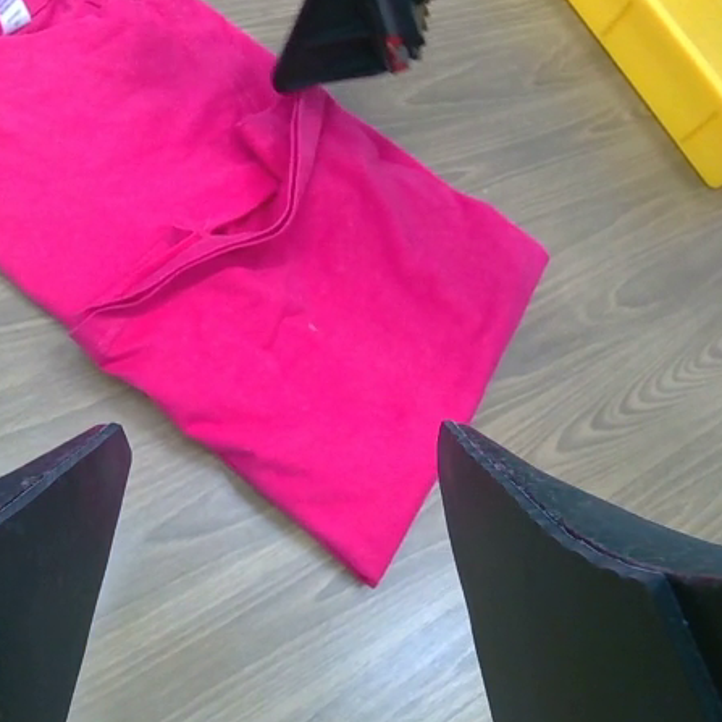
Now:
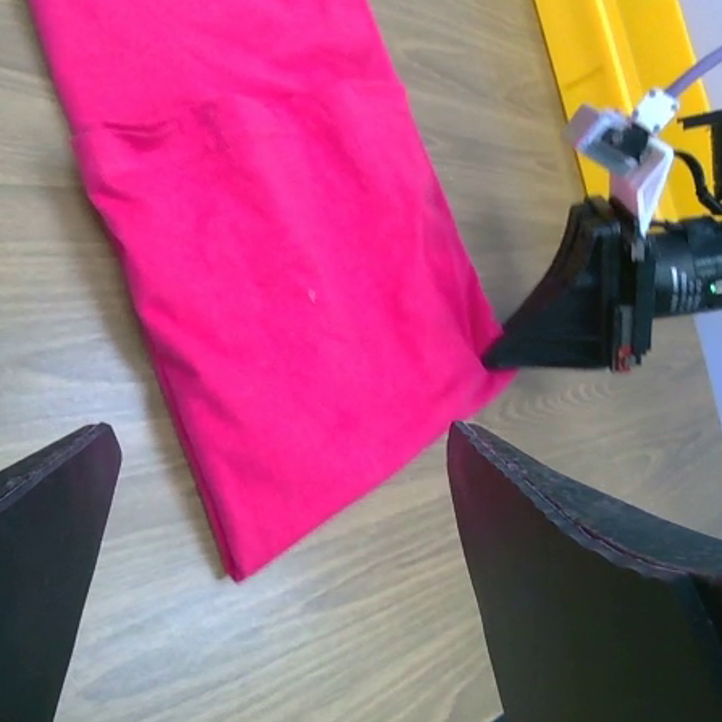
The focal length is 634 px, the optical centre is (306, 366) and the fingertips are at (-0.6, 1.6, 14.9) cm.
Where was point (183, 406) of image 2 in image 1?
[258, 482]
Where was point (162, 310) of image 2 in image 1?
[202, 421]
